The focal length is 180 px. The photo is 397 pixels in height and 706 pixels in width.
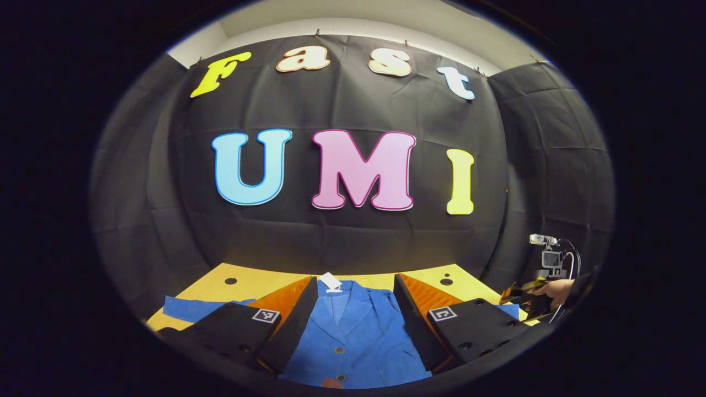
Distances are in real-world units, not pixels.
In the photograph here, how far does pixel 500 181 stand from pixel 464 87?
545 millimetres

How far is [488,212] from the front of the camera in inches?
24.93

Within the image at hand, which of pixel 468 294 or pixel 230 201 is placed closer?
pixel 468 294

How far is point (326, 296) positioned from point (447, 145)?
768mm

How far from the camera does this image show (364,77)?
1.704 feet

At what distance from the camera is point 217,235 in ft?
1.96

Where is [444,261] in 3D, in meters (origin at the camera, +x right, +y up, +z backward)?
(0.410, -0.294, -0.667)

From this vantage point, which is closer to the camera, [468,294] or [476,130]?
[468,294]

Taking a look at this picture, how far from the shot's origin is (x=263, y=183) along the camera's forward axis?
0.56 m

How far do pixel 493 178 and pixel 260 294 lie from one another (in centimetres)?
109.3

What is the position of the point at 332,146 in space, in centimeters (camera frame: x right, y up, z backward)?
(-6.5, 21.3, -55.7)

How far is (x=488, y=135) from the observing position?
58.1 cm

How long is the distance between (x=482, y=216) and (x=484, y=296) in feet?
1.31

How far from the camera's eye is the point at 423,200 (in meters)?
0.61

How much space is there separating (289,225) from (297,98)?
536mm

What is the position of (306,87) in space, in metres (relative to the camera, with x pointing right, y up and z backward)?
(-0.171, 0.493, -0.513)

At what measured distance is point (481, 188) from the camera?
617 mm

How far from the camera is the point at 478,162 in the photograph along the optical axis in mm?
599

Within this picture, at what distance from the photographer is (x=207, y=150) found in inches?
20.71

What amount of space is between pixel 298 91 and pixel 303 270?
79.0cm
